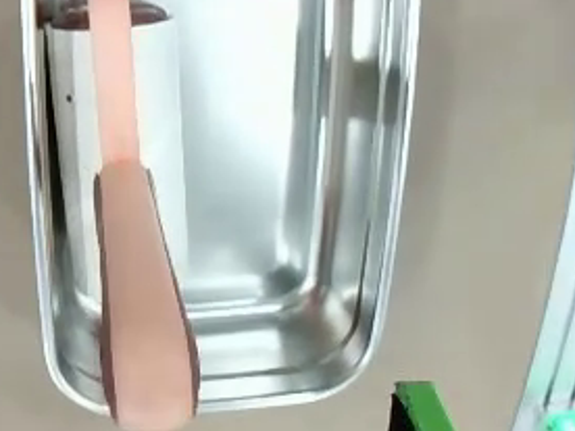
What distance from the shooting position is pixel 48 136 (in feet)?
0.804

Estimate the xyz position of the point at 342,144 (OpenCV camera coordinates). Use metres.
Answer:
(0.023, -0.028, 0.304)

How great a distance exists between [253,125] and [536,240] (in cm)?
16.0

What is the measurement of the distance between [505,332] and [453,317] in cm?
3.6

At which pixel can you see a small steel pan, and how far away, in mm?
(284,146), 311 mm

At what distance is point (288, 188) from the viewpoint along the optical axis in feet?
1.046

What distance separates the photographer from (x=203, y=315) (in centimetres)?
32.3

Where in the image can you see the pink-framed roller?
(130, 290)

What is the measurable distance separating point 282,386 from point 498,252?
0.135m

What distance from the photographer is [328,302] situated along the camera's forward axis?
1.056 ft

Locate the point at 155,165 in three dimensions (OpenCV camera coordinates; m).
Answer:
(-0.045, -0.017, 0.255)

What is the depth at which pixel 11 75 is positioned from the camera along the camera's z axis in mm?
270

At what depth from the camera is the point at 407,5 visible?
0.243 meters

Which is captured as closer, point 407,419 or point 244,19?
point 407,419

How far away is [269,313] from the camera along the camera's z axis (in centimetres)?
33.1

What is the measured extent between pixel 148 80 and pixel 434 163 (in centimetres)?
14.7

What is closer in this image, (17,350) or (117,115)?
(117,115)

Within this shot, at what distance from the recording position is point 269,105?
0.992 ft

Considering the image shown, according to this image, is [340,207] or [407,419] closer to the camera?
[407,419]
